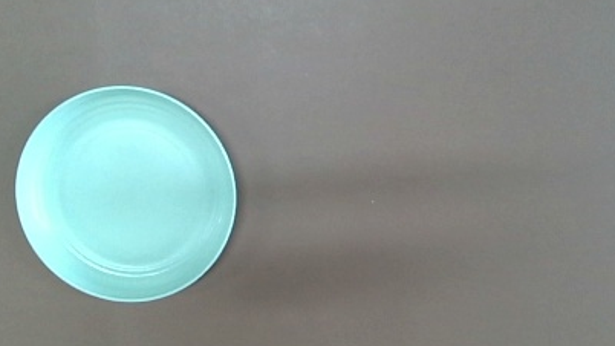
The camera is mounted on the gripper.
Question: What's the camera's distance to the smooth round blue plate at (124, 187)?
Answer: approx. 55.2 cm

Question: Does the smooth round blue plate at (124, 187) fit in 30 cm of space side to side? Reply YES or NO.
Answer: YES

